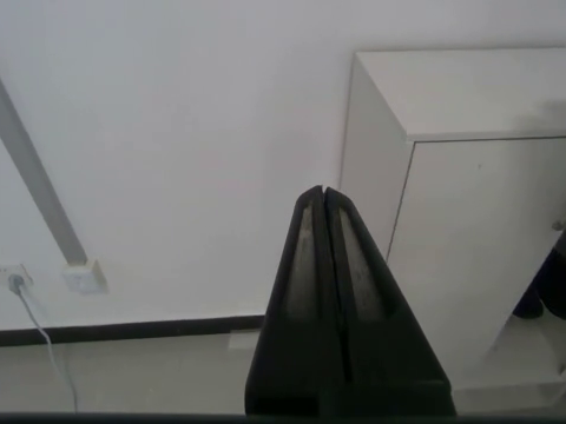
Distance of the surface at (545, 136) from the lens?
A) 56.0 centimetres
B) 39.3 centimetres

B)

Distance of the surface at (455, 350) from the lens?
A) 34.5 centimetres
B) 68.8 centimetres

B)

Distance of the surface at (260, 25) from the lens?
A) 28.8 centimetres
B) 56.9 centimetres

B)

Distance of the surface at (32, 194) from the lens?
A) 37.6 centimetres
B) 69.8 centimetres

B)

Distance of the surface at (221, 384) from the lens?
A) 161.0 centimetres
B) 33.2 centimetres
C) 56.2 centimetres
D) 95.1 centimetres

D)

